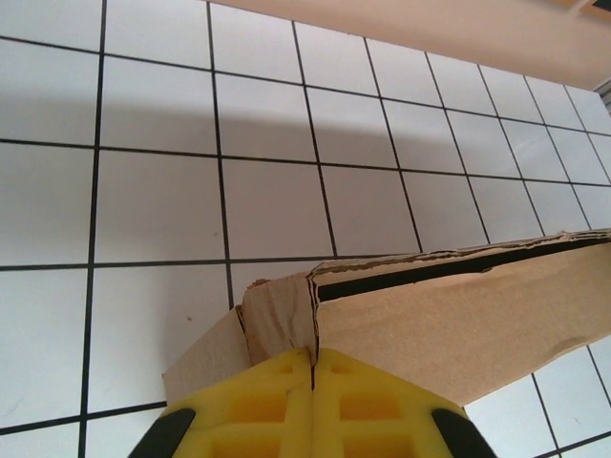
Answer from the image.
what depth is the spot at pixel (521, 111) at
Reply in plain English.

Measured from the camera, the spot at pixel (521, 111) is 56.1 cm away.

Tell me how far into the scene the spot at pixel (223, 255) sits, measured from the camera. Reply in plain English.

The depth at the spot at pixel (223, 255) is 31.1 cm.

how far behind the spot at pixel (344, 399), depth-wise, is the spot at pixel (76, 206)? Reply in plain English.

The range offset of the spot at pixel (76, 206) beyond the spot at pixel (344, 399) is 21.3 cm.

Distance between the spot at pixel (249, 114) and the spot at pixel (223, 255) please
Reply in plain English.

The vector from the spot at pixel (249, 114) to the spot at pixel (223, 255) has a length of 15.1 cm.

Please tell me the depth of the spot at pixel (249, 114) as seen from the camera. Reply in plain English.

Relative to the camera, the spot at pixel (249, 114) sits at a depth of 37.4 cm.

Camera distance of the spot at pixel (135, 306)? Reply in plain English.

Along the camera's viewing axis, the spot at pixel (135, 306) is 27.2 cm out.

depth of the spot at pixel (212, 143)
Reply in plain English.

The camera's distance to the spot at pixel (212, 143) comes out to 34.6 cm.

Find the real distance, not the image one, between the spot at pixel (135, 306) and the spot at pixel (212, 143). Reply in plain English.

A string stretched from the spot at pixel (135, 306) to the spot at pixel (212, 143) would measure 15.9 cm.

